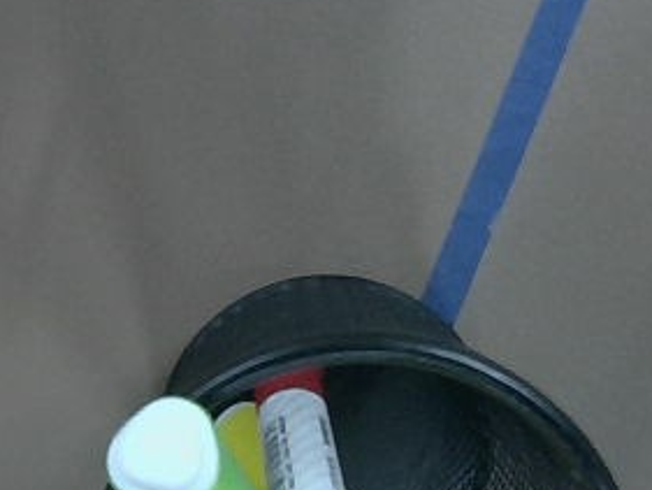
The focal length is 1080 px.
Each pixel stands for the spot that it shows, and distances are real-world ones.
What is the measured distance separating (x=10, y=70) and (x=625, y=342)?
161 millimetres

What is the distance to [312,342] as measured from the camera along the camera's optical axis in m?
0.182

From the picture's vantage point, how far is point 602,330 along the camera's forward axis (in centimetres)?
26.6

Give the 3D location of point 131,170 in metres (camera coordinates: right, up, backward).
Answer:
(-0.047, 0.018, -0.256)

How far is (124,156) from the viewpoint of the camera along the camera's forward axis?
0.838 feet

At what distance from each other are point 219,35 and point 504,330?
0.323 feet

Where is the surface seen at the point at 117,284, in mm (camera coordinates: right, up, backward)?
(-51, -10, -258)

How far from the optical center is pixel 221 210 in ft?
0.847

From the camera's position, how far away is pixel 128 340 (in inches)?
10.23

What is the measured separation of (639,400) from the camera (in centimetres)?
26.8

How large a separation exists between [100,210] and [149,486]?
5.02 inches

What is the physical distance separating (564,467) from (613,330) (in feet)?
0.314

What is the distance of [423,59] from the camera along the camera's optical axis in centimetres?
25.8

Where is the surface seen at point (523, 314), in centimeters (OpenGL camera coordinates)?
(4.8, -1.7, -26.5)

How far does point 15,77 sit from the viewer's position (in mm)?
252

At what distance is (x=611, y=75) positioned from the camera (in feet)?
0.855

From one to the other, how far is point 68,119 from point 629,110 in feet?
0.435

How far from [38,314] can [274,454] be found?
0.090m
